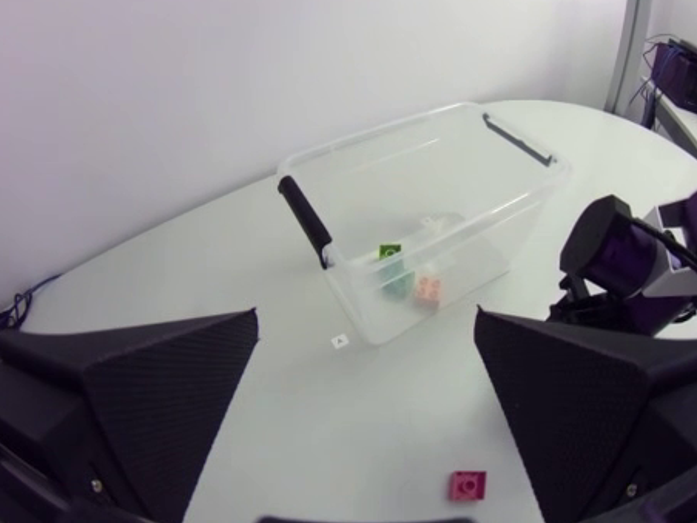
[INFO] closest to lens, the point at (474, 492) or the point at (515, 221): point at (474, 492)
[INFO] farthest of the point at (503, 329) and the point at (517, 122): point at (517, 122)
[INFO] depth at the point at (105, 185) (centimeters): 50.1
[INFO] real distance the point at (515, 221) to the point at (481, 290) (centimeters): 13.1
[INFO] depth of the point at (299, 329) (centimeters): 43.3
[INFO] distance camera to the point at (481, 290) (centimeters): 43.7
